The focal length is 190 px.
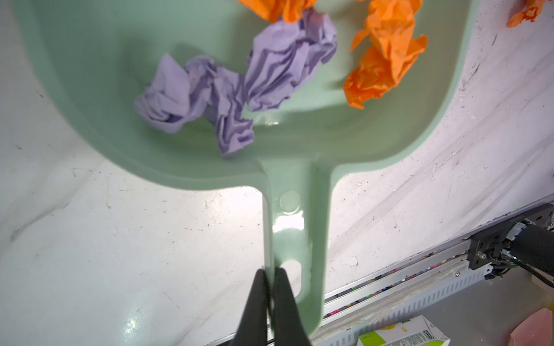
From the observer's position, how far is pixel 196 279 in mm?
206

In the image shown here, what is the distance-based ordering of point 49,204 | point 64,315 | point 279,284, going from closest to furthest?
point 279,284, point 49,204, point 64,315

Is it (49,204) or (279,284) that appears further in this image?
(49,204)

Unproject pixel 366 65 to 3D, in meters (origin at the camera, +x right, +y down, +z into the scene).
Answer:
(0.041, -0.043, 0.084)

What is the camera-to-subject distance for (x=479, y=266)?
0.355 meters

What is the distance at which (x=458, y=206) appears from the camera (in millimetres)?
295

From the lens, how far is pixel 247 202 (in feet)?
0.644

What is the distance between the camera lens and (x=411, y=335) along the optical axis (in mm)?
317

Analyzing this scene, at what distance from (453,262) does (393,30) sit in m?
0.434

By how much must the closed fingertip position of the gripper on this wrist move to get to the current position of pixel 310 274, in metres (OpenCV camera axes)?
(0.020, -0.004, 0.001)

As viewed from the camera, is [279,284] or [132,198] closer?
[279,284]

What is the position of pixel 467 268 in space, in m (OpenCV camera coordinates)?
(0.359, 0.167, 0.356)

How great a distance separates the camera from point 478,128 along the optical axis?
10.17 inches

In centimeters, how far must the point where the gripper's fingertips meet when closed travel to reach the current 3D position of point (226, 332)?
20.8

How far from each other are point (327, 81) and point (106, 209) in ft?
0.633

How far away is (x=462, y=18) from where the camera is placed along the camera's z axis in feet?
0.251

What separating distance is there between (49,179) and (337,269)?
305mm

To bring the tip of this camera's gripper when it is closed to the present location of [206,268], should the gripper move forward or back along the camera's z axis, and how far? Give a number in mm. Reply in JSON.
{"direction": "forward", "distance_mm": 112}

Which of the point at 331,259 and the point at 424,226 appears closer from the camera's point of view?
the point at 331,259

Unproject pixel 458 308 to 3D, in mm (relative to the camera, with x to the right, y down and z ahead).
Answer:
(379, 260, 393)

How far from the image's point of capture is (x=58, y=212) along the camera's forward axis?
15.4cm

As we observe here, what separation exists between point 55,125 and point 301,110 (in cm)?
17.4

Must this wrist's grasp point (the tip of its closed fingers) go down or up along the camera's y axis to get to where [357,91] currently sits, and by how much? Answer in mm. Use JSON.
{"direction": "up", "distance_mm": 84}

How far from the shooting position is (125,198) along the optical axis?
16.5 centimetres

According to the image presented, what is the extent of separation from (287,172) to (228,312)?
226mm

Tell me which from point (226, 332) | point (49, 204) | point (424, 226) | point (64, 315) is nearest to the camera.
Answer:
point (49, 204)

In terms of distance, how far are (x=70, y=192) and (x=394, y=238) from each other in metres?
0.362
